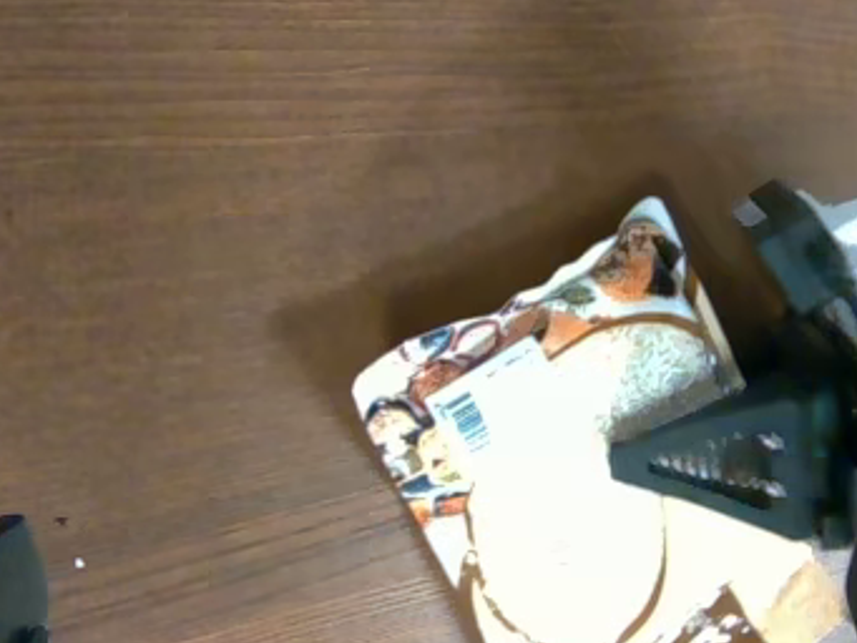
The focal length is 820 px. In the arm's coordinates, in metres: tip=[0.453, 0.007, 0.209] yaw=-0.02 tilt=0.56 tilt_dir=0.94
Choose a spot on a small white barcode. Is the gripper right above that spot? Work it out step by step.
Small white barcode: pixel (463, 413)
Going straight down, the gripper lands at: (247, 351)
Gap right in the image ≈ 0.079 m
Gap up in the image ≈ -0.024 m
Image right, in the arm's axes = (cos(yaw), sin(yaw)) = (cos(-0.02), sin(-0.02)) = (1.000, -0.020)
Image up, in the arm's axes = (-sin(yaw), cos(yaw)) = (0.020, 1.000)
Move = gap right * image right + gap up * image up = 0.079 * (1.000, -0.020) + (-0.024) * (0.020, 1.000) = (0.079, -0.026) m
Goal = tip + move = (0.453, 0.007) + (0.079, -0.026) = (0.532, -0.019) m
Distance to move = sqrt(0.079^2 + (-0.026)^2) = 0.083 m
Lined up (within 0.02 m)? 0.083 >= 0.02, so no
